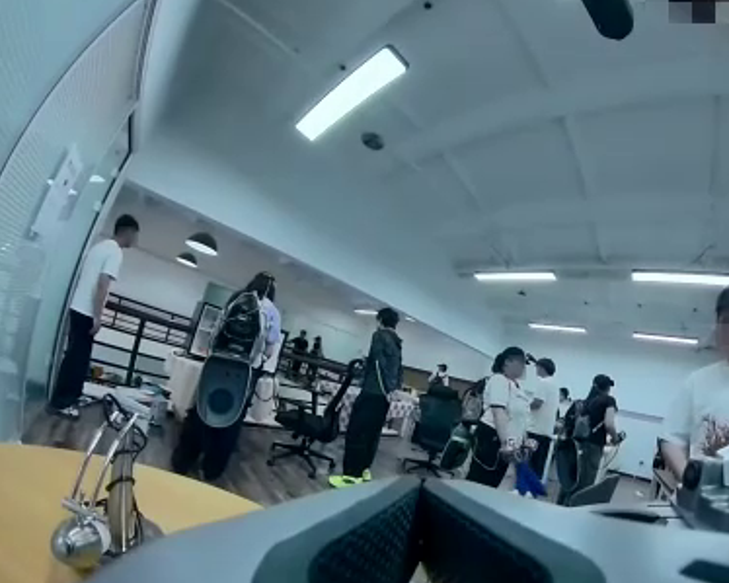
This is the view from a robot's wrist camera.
If I'm looking through this camera, how far away is the spot at <568, 367>? -> 4.65 m
If I'm looking through this camera, how far away is the spot at <564, 371>? -> 4.67 m
If I'm looking through this camera, how far away is the spot at <425, 192>? -> 4.16 m
